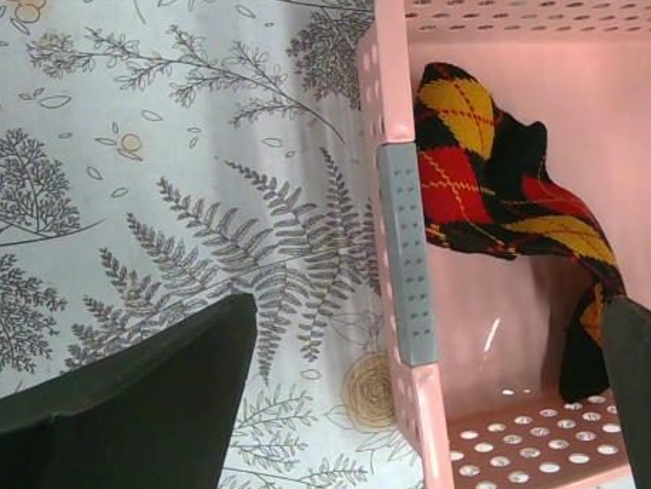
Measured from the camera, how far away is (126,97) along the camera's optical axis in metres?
0.28

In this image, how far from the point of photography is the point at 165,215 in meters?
0.28

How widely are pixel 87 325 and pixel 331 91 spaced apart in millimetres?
146

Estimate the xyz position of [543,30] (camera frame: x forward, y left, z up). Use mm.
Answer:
(291, -109, 108)

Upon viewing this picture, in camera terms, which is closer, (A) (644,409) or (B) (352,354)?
(A) (644,409)

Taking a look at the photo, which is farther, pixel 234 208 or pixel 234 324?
pixel 234 208

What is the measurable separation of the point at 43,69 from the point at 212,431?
0.20m

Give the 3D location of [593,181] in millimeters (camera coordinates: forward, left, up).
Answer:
(321, -149, 35)

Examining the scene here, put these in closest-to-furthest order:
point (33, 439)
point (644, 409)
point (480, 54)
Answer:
point (33, 439) → point (644, 409) → point (480, 54)

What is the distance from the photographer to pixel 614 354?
0.13 m

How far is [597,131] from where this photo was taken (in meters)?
0.32

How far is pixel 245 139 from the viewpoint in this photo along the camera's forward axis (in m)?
0.29

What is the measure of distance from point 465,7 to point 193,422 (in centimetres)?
20.7

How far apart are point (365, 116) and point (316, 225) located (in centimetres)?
5.6

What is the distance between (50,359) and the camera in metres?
0.27

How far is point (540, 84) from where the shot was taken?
1.022 feet

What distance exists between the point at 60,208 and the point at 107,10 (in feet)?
0.28

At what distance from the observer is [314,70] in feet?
0.95

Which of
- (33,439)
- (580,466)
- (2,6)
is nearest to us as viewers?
(33,439)

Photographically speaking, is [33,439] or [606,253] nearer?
[33,439]

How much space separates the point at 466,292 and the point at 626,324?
184 millimetres

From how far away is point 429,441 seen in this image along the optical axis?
218 millimetres

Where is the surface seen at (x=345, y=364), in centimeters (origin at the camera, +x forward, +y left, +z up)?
(29.8, -1.1, -5.7)
